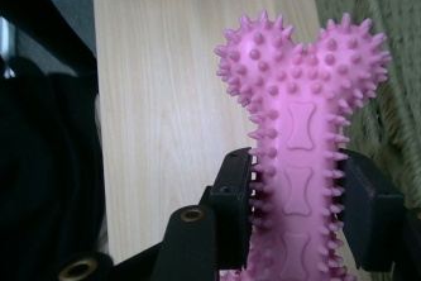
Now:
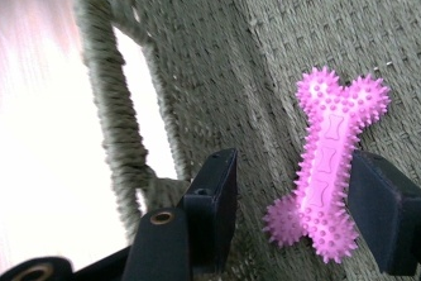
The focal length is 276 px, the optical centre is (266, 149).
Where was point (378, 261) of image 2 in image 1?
on the gripper
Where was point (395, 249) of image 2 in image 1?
on the gripper
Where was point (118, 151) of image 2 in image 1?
[407, 112]
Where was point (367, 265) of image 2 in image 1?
out of view
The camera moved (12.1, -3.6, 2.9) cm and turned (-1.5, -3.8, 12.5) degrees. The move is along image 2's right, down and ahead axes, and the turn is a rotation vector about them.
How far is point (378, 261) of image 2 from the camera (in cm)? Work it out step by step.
Match in image 1: it moves with the camera, so can't triangulate
Estimated depth: about 8.0 cm
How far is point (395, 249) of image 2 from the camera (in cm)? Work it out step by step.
Match in image 1: it moves with the camera, so can't triangulate
Estimated depth: about 7.2 cm
